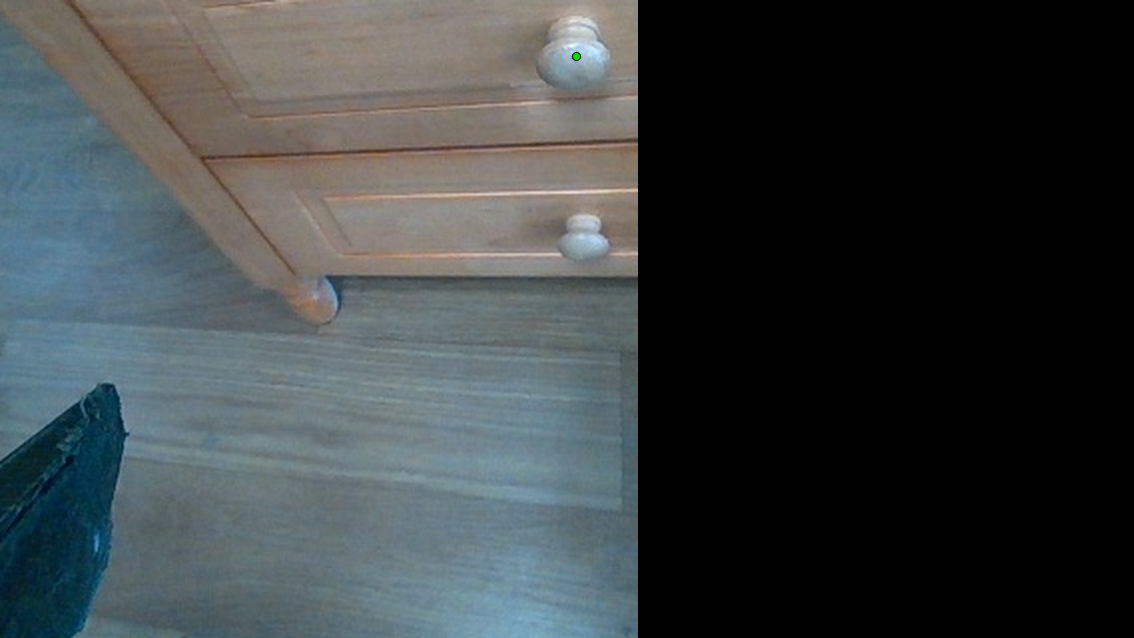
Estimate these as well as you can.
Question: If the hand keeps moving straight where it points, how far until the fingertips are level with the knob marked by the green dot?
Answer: The knob marked by the green dot is 184 millimetres ahead.

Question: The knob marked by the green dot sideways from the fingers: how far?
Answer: 62 millimetres right to line up with the knob marked by the green dot.

